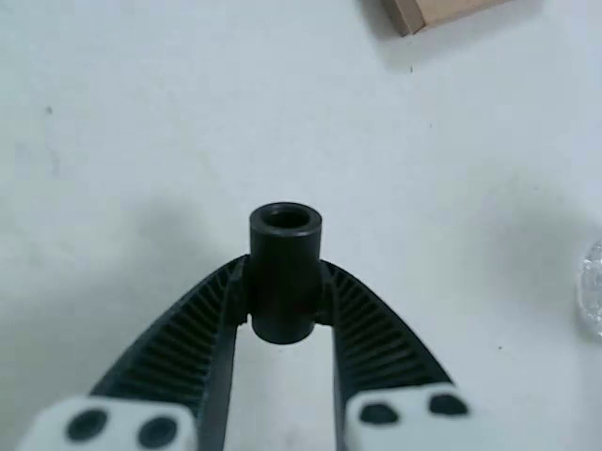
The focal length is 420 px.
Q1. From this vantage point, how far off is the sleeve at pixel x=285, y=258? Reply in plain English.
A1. Roughly 111 mm from the viewpoint.

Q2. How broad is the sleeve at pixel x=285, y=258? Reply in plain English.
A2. I'd say 22 mm.

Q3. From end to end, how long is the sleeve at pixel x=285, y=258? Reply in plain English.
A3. About 41 mm.

